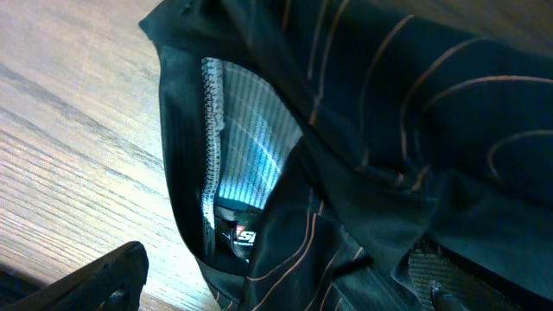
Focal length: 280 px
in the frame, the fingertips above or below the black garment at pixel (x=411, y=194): below
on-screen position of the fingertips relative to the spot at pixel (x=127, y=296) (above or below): above
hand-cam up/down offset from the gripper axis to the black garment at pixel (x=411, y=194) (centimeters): 1.6 up
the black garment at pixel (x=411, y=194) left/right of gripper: right
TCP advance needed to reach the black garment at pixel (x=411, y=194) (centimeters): 1.3
